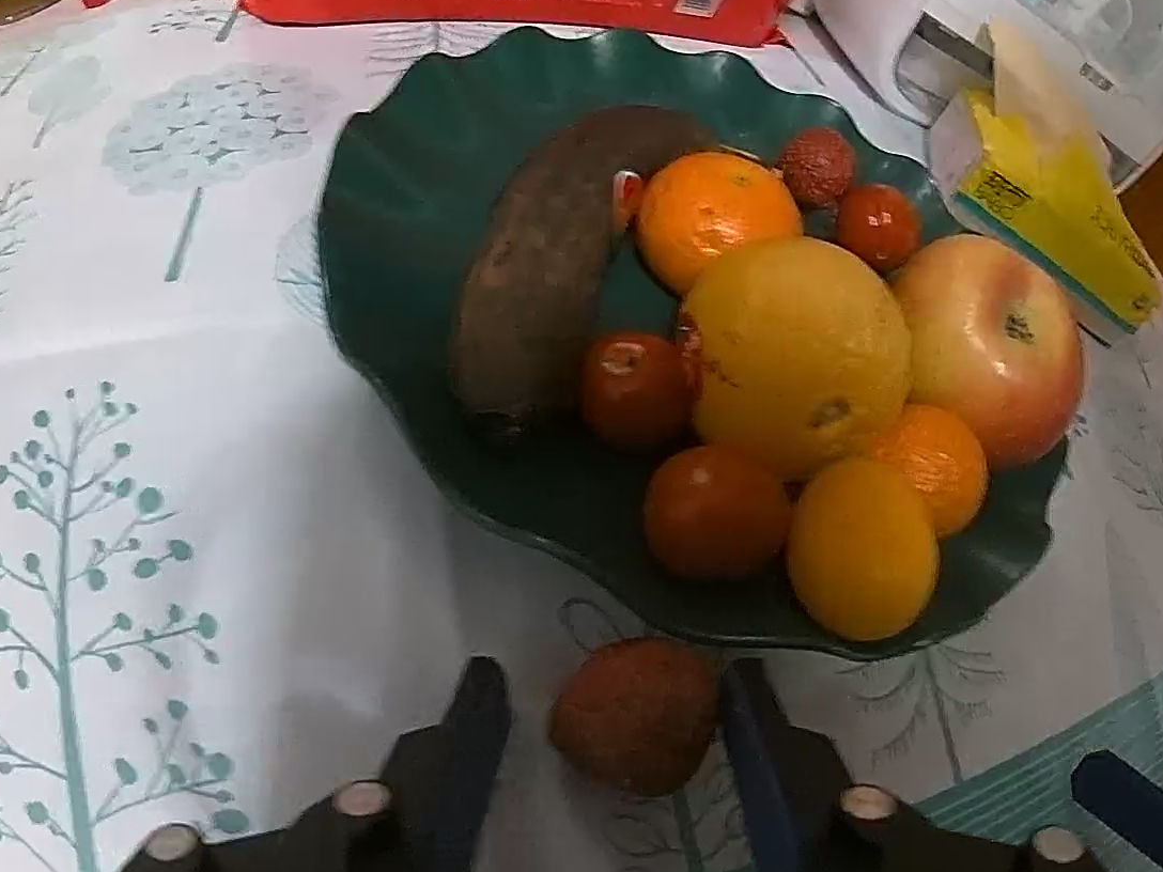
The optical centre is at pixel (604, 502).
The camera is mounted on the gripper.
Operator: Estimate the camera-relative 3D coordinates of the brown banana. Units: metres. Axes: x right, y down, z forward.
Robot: (-0.013, -0.055, 0.134)
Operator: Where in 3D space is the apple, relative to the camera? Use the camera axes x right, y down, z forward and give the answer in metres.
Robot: (0.101, -0.043, 0.144)
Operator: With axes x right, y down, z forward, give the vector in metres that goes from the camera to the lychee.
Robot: (0.006, 0.035, 0.109)
